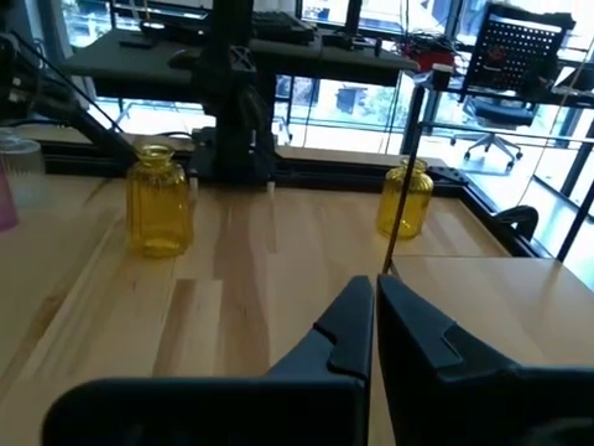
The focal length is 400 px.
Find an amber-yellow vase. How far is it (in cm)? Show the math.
Pixel: (159, 205)
Opposite edges: (154, 143), (161, 256)
Size in pixels = √((161 - 154)² + (256 - 143)²) = 113 px
True size ≈ 11.5 cm
Distance = focal length · true size / size in pixels = 400 · 11.5 / 113 = 40.7 cm
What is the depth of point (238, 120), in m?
0.545
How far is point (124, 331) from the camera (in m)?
0.327
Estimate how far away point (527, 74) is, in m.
2.321
